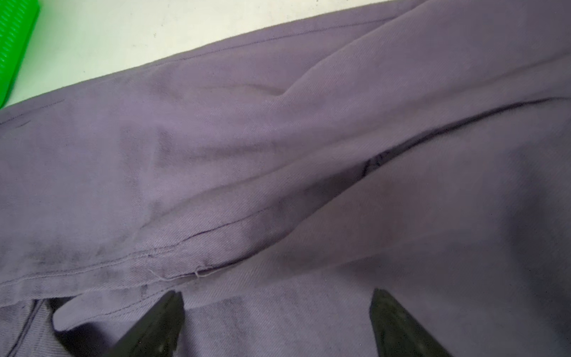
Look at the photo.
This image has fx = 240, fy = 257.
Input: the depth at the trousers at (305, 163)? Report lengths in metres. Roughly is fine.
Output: 0.16
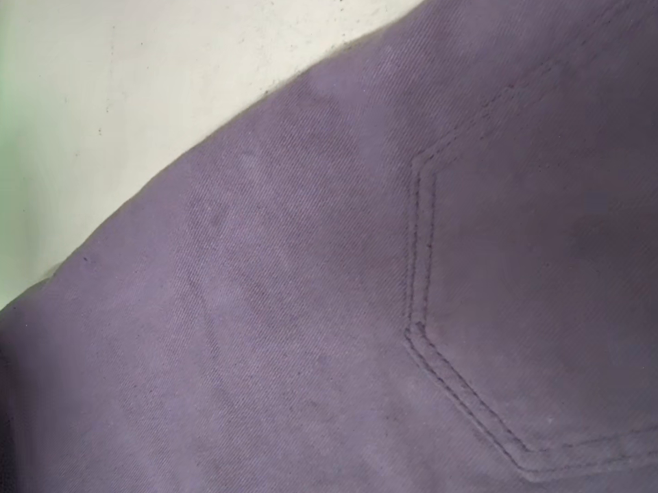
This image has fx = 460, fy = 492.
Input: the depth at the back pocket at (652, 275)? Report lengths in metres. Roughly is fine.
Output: 0.16
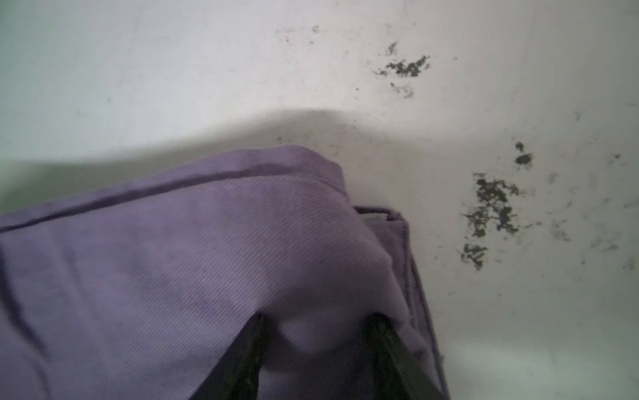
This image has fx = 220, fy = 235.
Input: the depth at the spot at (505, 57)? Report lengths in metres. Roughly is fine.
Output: 0.13
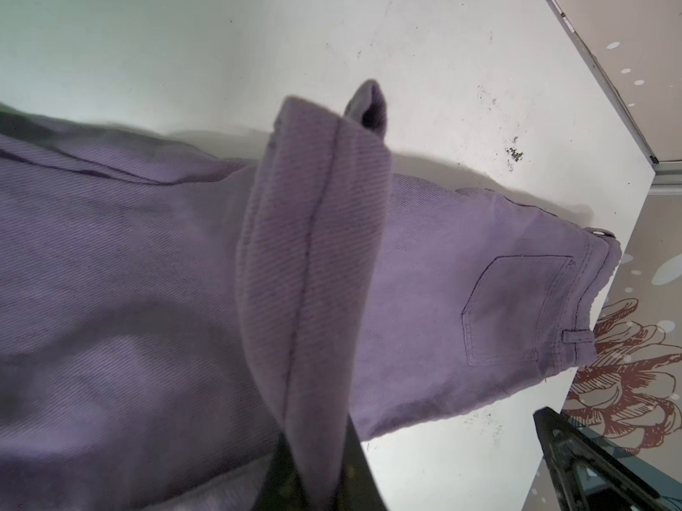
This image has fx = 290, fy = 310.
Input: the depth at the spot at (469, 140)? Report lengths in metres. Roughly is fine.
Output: 0.30
